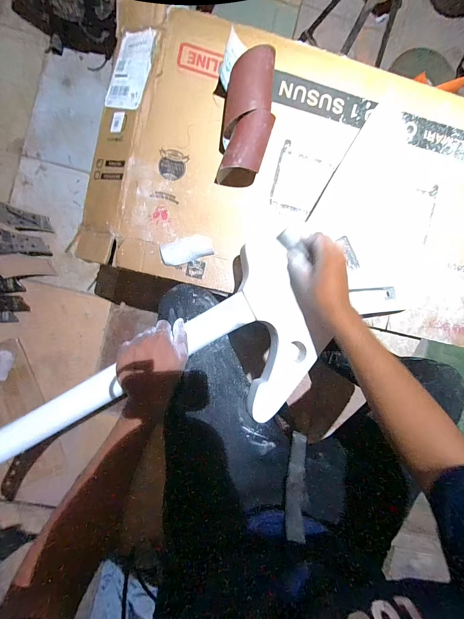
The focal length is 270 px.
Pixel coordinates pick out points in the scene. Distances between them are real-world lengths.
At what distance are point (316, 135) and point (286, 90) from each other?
0.341ft

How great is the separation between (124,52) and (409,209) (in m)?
0.674

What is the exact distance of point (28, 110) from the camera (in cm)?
87.6

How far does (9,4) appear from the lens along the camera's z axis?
0.874 metres

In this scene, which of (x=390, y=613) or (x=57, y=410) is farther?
(x=57, y=410)

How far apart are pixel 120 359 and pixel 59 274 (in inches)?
26.98

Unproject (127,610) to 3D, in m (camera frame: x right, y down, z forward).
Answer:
(-0.111, 0.319, 0.286)

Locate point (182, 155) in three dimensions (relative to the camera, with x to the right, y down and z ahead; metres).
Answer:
(-0.100, -0.309, 0.542)

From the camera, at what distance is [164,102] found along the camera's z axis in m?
0.531

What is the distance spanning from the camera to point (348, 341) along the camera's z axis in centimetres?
38.8

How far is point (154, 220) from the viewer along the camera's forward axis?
53.8 centimetres

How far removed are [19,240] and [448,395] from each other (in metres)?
1.200

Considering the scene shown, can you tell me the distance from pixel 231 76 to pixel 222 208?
233mm

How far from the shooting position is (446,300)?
60.1 centimetres

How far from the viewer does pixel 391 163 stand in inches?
22.42

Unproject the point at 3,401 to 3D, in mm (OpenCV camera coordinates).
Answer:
(-753, 304, 889)

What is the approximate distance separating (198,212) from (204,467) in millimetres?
456

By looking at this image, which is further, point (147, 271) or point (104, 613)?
point (147, 271)

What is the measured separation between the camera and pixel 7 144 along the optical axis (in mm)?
879

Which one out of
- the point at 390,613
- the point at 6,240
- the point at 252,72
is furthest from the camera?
the point at 6,240

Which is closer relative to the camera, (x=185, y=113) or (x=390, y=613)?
(x=390, y=613)

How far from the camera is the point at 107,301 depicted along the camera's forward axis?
3.051 feet

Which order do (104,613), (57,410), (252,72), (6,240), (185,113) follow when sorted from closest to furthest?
1. (104,613)
2. (57,410)
3. (252,72)
4. (185,113)
5. (6,240)
